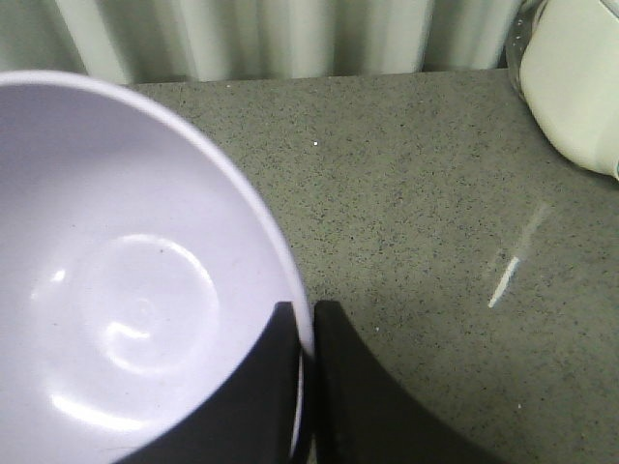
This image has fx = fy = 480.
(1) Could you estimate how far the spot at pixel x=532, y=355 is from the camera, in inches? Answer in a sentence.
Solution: Looking through the camera, the spot at pixel x=532, y=355 is about 16.0 inches away.
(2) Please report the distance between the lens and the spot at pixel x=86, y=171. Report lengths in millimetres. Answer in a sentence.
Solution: The camera is separated from the spot at pixel x=86, y=171 by 153 millimetres.
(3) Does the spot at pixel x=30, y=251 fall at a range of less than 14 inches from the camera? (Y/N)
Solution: Y
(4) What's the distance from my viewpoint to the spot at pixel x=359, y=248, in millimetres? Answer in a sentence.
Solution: The estimated depth of the spot at pixel x=359, y=248 from the camera is 471 millimetres.
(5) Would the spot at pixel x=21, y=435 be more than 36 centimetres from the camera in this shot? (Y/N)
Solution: N
